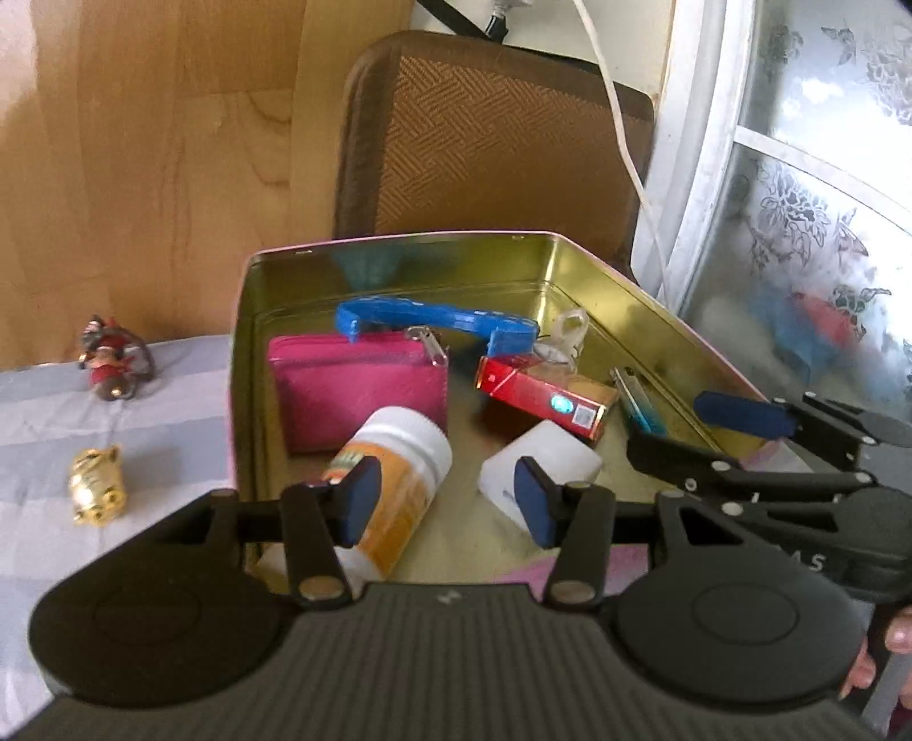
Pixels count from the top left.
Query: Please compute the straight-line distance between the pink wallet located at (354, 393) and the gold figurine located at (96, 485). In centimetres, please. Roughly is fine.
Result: 16 cm
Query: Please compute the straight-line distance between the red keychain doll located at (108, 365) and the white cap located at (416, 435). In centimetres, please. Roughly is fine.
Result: 26 cm
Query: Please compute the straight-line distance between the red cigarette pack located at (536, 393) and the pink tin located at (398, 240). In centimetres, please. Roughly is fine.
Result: 19 cm
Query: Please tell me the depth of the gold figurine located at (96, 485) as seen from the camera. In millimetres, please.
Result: 161 mm
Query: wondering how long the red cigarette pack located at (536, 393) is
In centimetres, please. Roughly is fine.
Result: 9 cm
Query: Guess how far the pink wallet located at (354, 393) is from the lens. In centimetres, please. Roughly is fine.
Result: 22 cm
